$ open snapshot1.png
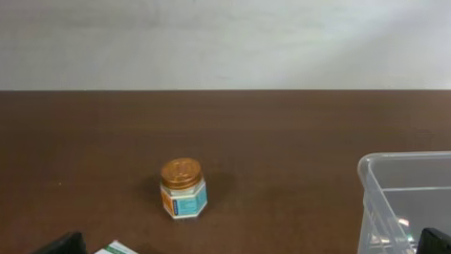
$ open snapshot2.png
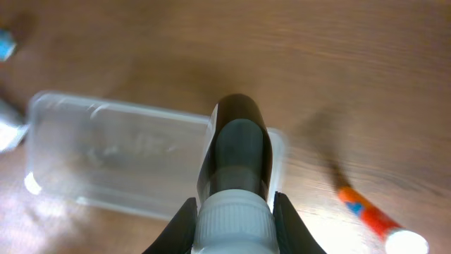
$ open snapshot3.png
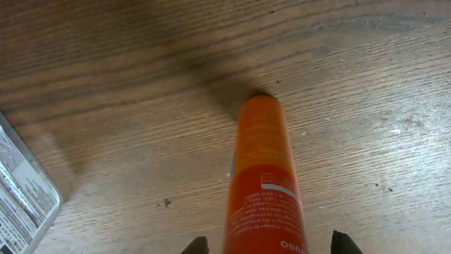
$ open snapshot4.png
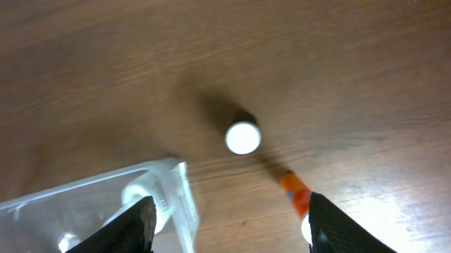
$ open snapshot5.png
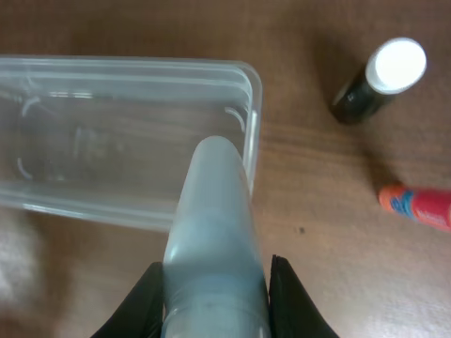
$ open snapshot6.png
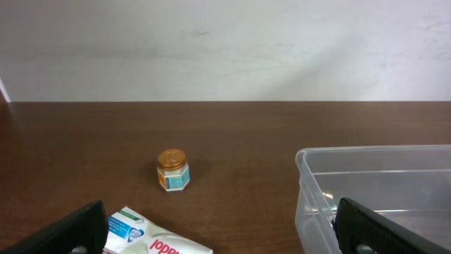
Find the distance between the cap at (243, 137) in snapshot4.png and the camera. approx. 21.7 cm
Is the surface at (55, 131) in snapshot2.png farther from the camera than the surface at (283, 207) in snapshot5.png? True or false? true
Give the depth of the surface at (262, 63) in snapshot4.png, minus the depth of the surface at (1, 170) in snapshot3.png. 13.8 cm
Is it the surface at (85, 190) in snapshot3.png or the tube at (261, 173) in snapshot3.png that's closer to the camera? the tube at (261, 173) in snapshot3.png
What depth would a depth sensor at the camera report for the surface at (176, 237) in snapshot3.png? approx. 24.1 cm
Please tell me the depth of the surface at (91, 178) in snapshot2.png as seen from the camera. approx. 39.5 cm
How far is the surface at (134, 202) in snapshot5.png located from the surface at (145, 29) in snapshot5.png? approx. 20.0 cm
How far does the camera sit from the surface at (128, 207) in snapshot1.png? approx. 37.0 cm
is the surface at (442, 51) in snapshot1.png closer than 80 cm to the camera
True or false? true
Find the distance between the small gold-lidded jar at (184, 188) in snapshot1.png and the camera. approx. 32.9 cm
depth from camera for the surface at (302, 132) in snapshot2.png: approx. 35.8 cm
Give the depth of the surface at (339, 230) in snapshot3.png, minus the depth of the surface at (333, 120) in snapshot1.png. -28.9 cm
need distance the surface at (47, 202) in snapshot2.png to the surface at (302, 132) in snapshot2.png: approx. 46.2 cm
